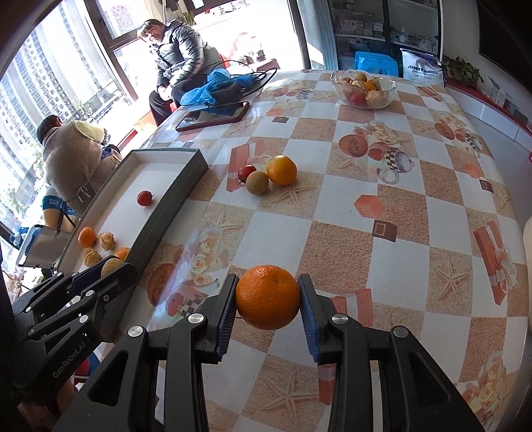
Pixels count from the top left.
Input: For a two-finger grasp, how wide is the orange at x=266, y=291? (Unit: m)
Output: 0.032 m
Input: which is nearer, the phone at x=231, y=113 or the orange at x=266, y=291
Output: the orange
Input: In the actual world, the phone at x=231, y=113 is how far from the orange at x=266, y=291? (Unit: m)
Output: 0.370 m
